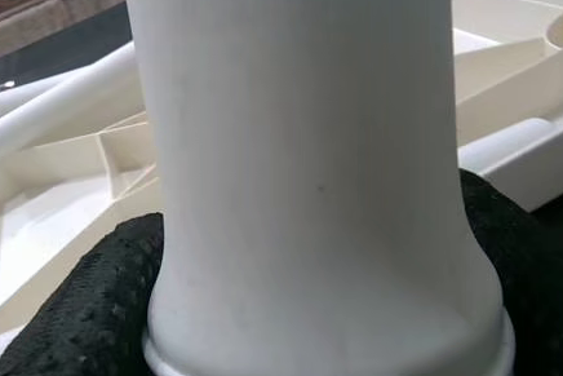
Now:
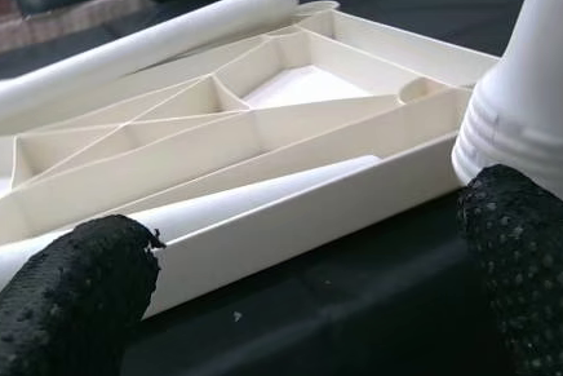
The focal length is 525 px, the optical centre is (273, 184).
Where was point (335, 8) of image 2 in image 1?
out of view
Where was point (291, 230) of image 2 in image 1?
hidden
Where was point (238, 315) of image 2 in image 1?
hidden
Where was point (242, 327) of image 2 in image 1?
hidden
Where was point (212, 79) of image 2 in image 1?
hidden
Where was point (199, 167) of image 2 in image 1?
hidden
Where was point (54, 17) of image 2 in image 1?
out of view
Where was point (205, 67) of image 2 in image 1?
hidden
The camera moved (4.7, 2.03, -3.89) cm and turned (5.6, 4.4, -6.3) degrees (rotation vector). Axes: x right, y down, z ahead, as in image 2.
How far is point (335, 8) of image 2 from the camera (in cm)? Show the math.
In image 1: out of view, so can't triangulate
Depth ≈ 51.7 cm
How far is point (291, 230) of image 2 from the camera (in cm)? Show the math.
In image 1: hidden, so can't triangulate
Depth ≈ 22.8 cm
